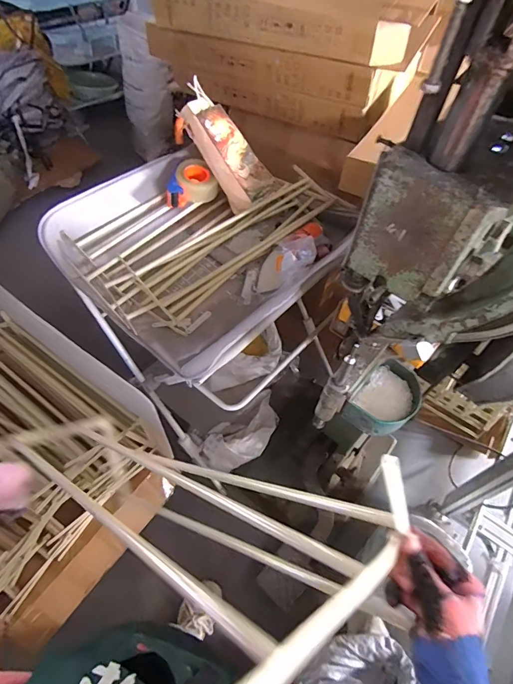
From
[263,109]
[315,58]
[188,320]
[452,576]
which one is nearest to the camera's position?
[452,576]

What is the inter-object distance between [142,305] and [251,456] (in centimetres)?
68.1

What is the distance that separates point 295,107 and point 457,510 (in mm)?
1658

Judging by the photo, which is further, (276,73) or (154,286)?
(276,73)

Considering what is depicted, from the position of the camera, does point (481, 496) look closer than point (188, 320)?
No

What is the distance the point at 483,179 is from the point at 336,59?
1.249 metres

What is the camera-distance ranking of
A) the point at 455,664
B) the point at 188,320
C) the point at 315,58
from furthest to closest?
the point at 315,58 → the point at 188,320 → the point at 455,664

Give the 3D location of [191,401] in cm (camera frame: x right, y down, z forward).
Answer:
(-25.8, 23.4, 151.2)

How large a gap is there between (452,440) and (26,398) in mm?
1899

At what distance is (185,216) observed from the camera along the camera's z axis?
1.198 metres

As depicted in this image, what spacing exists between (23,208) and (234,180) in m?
1.918

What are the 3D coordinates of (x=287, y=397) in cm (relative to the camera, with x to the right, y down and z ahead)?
(14.1, 25.0, 173.3)

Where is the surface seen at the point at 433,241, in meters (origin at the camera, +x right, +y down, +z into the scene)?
(0.157, -0.089, 0.339)

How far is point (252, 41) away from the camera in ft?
4.346

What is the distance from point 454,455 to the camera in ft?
5.997

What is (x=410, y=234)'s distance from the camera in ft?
1.145

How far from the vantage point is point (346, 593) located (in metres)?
0.288

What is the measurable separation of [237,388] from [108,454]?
0.593m

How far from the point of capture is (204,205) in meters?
1.218

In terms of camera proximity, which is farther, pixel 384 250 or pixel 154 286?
pixel 154 286

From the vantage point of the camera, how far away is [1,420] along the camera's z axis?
149.1 centimetres

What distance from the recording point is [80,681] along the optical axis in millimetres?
299

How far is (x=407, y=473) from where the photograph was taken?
72.23 inches
